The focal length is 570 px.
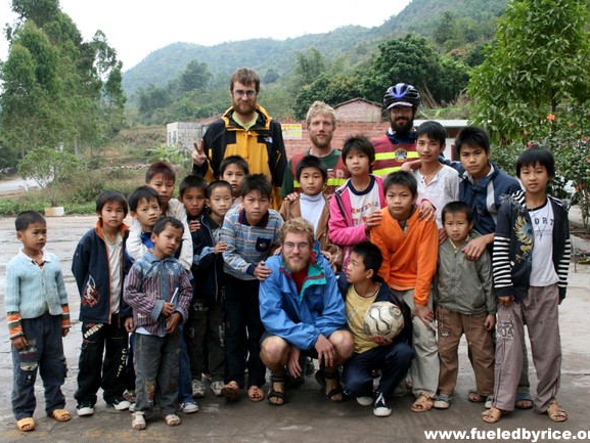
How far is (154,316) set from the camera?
3.60 m

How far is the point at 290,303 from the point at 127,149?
49.5m

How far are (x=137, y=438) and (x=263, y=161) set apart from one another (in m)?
2.32

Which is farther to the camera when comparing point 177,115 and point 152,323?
point 177,115

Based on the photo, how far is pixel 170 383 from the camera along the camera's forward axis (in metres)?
3.70

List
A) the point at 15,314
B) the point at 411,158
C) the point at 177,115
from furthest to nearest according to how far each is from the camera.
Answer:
the point at 177,115 → the point at 411,158 → the point at 15,314

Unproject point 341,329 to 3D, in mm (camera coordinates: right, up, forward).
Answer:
(305, -719, 3821)

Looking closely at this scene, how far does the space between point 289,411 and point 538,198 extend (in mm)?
2110

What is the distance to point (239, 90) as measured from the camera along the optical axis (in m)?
4.49

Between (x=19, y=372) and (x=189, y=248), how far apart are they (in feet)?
4.33

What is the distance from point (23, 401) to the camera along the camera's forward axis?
142 inches

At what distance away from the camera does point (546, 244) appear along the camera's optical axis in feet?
11.9

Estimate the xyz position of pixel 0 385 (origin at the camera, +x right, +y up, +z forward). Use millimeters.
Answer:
(-2267, -1259, 4372)

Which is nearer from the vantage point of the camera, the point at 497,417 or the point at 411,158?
the point at 497,417

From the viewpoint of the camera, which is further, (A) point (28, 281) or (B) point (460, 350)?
(B) point (460, 350)

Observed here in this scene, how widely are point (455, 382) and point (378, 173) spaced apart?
1601 mm

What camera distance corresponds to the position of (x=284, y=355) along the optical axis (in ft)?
12.5

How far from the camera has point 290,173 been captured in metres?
4.51

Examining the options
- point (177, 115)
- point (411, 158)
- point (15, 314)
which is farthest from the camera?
point (177, 115)

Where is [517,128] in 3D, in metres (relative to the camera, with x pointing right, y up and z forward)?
(4.10, 1.71, 10.68)

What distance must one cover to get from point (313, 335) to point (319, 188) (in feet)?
3.54

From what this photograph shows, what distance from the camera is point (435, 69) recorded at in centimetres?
3235

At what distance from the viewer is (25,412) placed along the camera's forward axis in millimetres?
3604
